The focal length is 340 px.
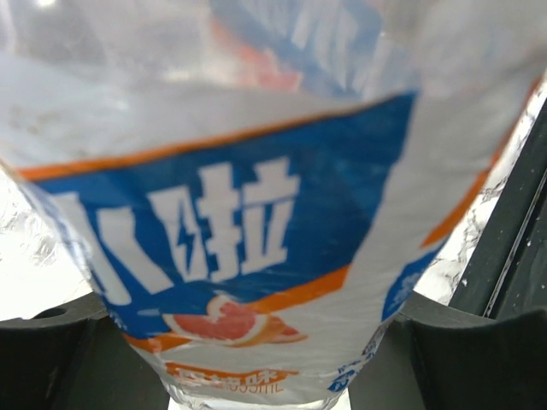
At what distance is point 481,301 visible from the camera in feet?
0.905

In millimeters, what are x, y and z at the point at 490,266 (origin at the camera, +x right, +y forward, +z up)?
(184, 285, -49)

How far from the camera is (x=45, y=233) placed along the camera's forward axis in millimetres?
270

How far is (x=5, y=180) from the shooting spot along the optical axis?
28.1cm

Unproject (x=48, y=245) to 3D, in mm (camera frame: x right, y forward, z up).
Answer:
(-184, 268, -30)

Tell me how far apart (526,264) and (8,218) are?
43.9 cm

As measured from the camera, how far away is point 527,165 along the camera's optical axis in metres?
0.313

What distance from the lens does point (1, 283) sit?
0.258 meters

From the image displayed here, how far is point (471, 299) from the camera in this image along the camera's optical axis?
0.276 meters

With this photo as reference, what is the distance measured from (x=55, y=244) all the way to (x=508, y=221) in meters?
0.389

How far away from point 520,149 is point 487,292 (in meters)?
0.144

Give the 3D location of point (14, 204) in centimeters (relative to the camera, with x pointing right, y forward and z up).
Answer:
(-21.8, 27.6, 0.4)

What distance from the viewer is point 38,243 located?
10.56 inches

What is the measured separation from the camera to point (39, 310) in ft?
0.834

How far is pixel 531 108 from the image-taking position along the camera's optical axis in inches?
12.97
